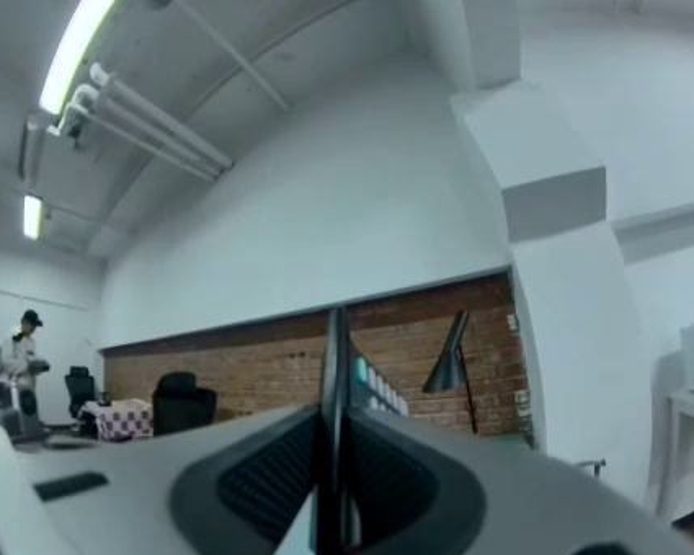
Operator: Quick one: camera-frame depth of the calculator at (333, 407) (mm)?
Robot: The camera sees the calculator at (333, 407) at a depth of 99 mm.
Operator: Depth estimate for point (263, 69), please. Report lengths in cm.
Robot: From the viewpoint of this photo, point (263, 69) is 141.7 cm away.
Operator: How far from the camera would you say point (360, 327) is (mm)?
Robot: The range from the camera to point (360, 327) is 1168 mm.
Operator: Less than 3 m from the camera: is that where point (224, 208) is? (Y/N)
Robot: Y
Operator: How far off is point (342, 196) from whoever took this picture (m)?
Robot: The range from the camera to point (342, 196) is 1.242 m.
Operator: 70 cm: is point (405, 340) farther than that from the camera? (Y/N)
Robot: Y
